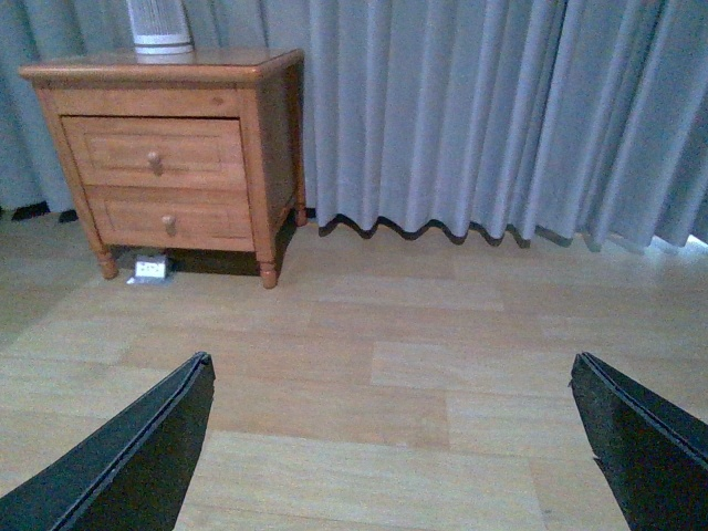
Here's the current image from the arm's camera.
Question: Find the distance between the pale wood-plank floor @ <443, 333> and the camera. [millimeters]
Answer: around 951 millimetres

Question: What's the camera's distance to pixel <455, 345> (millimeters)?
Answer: around 919 millimetres

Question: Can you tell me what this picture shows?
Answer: A wooden cabinet stands on a pale wood-plank floor in front of long blue-grey curtains, with two dark gripper fingers reaching in at the bottom corners.

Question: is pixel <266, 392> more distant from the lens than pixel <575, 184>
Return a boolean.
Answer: false

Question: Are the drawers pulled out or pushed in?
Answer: The drawers are pushed in.

